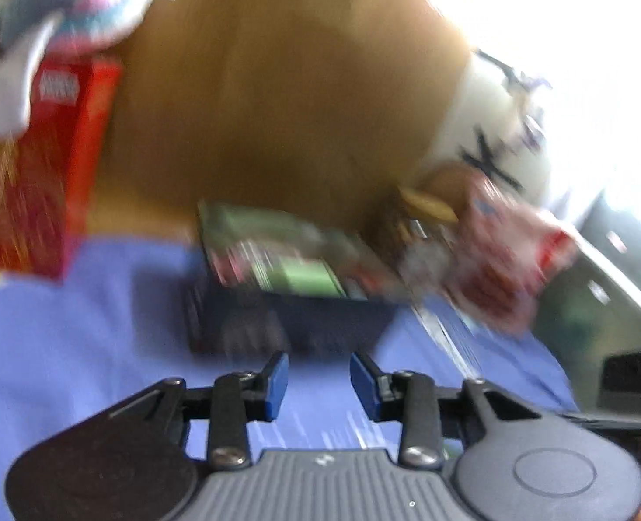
Q: which of the blue cloth located at 97,332 and the red-white packet located at 504,262 does the camera see from farther away
[A] the blue cloth
[B] the red-white packet
A: B
Q: Distance of the wooden lid located at 429,205 from the lens?
[A] 75.6 centimeters
[B] 12.9 centimeters
[C] 23.3 centimeters
[D] 42.0 centimeters
A: D
Q: closest to cam between the brown cardboard wall located at 281,91 and the point at 180,409?
[A] the brown cardboard wall located at 281,91
[B] the point at 180,409
A: B
Q: In this photo, does the point at 416,445 lie less than 8 centimeters from the point the shot was taken from?
[A] Yes
[B] No
A: A
Q: In terms of distance from the camera, by what margin does the point at 416,382 exceed the point at 315,488?
[A] 4.3 centimeters
[B] 7.6 centimeters
A: A
Q: Compared with the point at 51,266, is the point at 186,198 farther from the camera?
[A] Yes
[B] No
A: A
Q: What distance separates the point at 233,12 from the camera?
[A] 12.7 centimeters
[B] 51.5 centimeters
[C] 103.6 centimeters
[D] 25.6 centimeters
A: D
Q: what's the real distance the wooden lid located at 429,205 to the blue cloth located at 97,332
[A] 73.2 centimeters
[B] 40.6 centimeters
[C] 132.0 centimeters
[D] 237.9 centimeters
A: B
